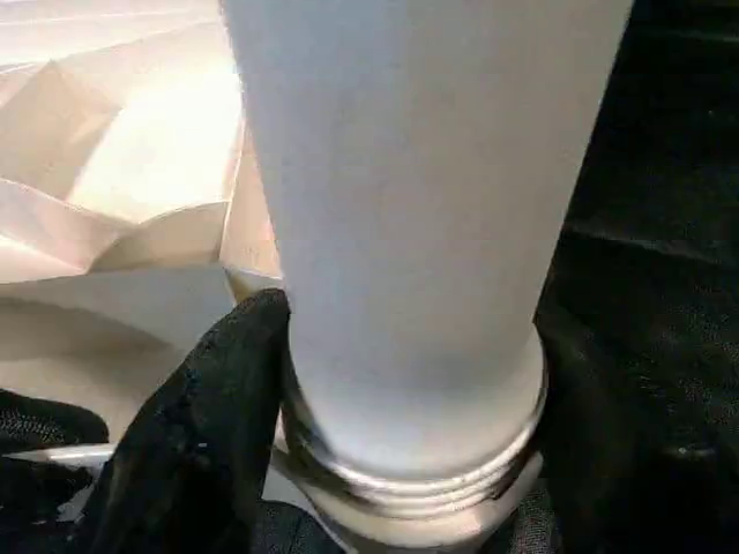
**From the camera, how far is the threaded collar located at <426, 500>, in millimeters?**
Approx. 80 mm

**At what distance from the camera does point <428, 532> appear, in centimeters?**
Approx. 8.2 cm

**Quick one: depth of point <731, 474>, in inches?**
Approx. 2.3 in

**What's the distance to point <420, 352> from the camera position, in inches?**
Approx. 2.5 in

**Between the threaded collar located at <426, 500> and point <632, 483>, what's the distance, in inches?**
Approx. 1.3 in

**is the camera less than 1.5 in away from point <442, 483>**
No

